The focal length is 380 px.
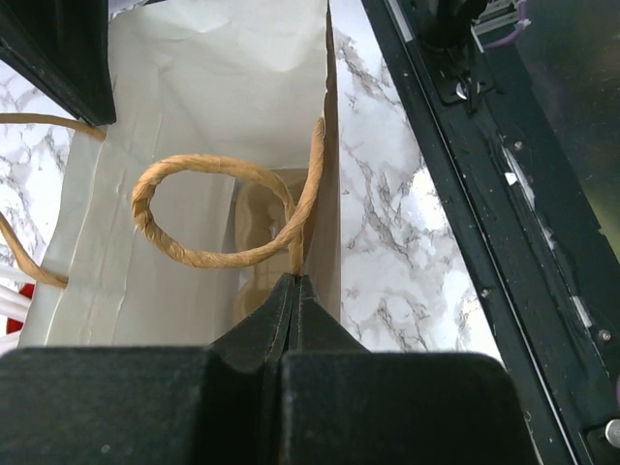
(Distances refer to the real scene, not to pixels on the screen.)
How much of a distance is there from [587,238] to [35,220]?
2.453 feet

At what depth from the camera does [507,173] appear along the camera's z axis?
470 millimetres

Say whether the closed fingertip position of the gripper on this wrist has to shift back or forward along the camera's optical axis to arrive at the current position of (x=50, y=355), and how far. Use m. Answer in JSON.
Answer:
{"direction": "back", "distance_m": 0.115}

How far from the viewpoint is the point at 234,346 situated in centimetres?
8.0

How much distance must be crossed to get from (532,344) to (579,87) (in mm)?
326

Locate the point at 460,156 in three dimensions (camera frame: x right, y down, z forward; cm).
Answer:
(19.0, -10.3, 48.4)

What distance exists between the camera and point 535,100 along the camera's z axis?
479 millimetres

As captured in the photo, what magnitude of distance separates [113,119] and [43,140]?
51.4cm

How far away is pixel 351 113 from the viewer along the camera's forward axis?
516mm

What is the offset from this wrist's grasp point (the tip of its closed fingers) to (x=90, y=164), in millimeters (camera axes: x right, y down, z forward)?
(-105, -55, 39)

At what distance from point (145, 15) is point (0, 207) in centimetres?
54.7

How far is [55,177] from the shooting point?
0.569m

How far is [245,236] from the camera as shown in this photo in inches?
16.10

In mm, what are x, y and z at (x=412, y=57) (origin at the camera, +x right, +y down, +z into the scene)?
(137, -247, 520)

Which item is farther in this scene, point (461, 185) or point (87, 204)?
point (461, 185)

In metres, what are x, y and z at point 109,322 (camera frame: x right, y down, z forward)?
(-0.107, 0.045, 0.199)

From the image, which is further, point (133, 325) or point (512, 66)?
point (512, 66)

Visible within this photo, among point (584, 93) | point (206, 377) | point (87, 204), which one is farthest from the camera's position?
point (584, 93)

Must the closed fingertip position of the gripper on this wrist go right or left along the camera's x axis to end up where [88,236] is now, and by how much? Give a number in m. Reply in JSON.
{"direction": "left", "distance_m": 0.104}

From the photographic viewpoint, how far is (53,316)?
0.557 ft

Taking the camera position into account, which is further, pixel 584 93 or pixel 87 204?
pixel 584 93

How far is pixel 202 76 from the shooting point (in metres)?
0.245

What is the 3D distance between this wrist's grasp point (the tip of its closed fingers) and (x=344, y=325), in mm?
334

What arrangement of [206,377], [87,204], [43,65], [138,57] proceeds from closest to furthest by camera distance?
[206,377]
[43,65]
[87,204]
[138,57]

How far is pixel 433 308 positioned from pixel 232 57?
35.5 cm

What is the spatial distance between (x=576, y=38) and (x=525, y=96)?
0.337ft

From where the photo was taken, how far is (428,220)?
1.557ft
